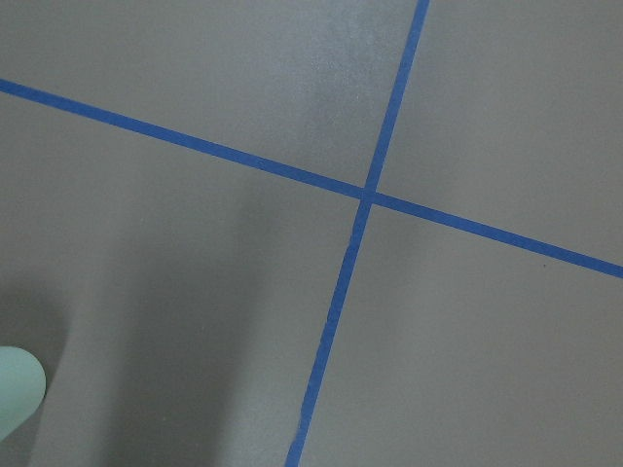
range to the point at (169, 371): 13.7 inches
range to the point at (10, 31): 14.4 inches
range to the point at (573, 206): 15.2 inches
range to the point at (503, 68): 15.5 inches
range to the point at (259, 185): 14.5 inches
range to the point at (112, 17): 14.7 inches
